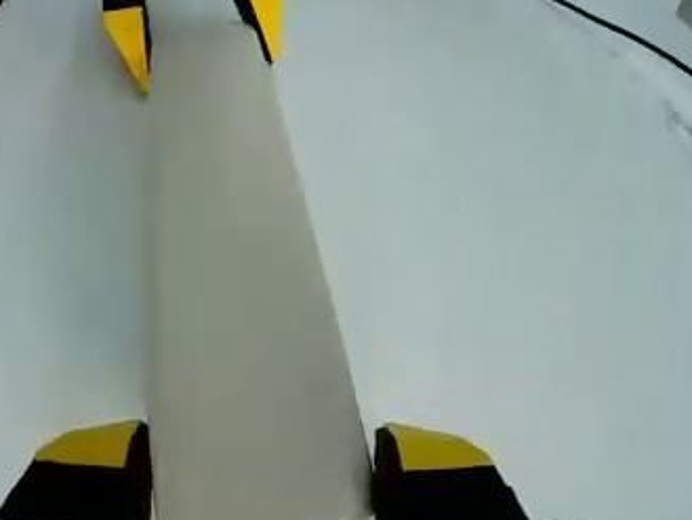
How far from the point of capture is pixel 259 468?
98mm

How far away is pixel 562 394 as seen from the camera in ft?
0.52

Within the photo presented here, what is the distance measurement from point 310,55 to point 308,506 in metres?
0.24

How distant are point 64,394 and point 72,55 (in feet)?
0.71

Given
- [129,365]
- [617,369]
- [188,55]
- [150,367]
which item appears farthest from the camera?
[188,55]

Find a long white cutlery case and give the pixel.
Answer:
(230, 337)

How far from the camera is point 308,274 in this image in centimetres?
13.0

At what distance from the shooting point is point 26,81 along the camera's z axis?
201 mm

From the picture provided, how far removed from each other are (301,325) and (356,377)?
3.8cm

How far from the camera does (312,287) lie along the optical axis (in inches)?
5.05

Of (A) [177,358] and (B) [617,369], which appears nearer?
(A) [177,358]

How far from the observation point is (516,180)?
0.22 meters

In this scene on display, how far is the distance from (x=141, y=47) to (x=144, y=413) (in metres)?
0.17

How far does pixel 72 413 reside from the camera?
0.391ft

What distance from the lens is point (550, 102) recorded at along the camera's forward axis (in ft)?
0.91

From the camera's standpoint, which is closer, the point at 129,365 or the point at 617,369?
the point at 129,365

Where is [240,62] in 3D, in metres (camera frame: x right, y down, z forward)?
(-0.047, -0.092, 0.189)

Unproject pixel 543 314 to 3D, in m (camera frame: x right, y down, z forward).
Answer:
(0.086, 0.024, 0.177)
